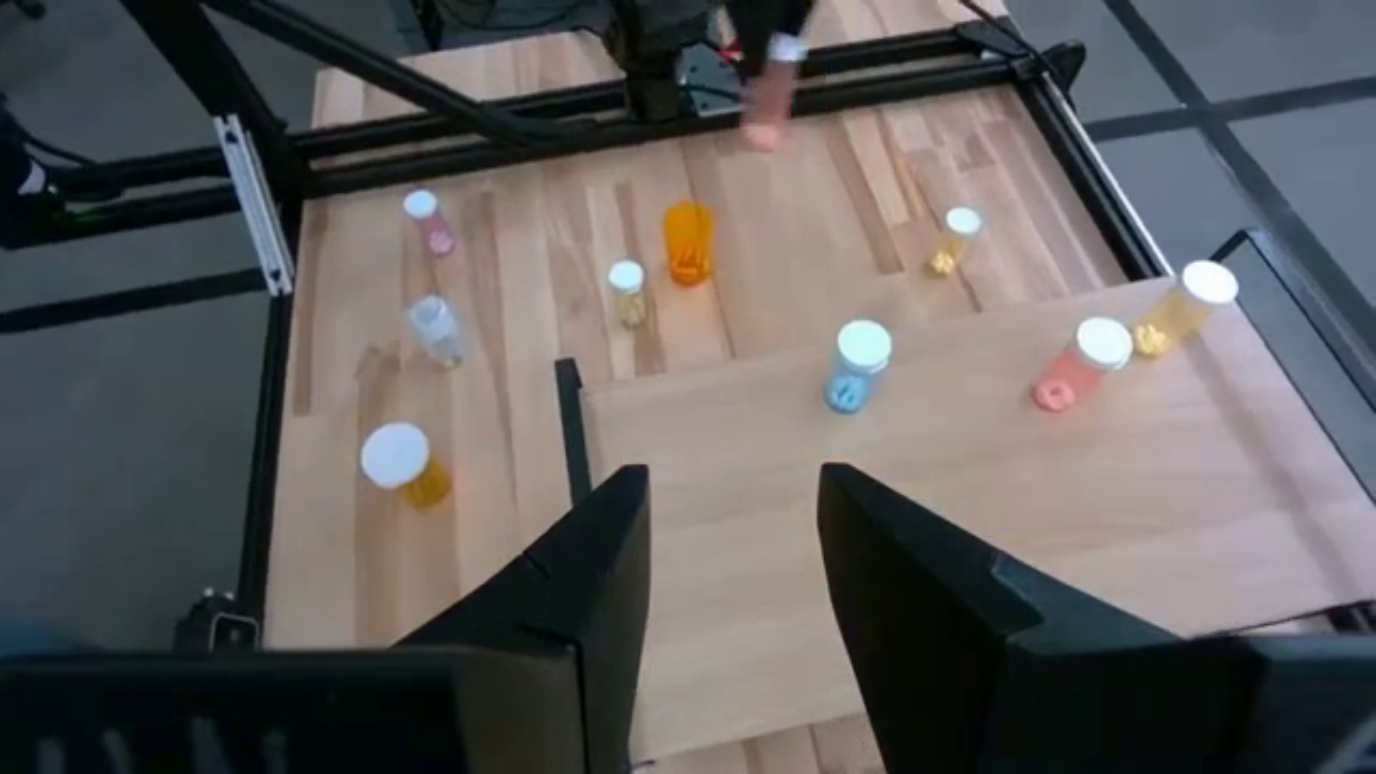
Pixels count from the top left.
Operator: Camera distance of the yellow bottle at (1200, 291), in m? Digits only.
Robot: 0.352
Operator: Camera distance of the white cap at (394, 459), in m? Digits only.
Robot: 0.481
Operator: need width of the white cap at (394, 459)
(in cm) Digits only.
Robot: 4.5
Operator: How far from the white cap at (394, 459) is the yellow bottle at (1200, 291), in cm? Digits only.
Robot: 49.0
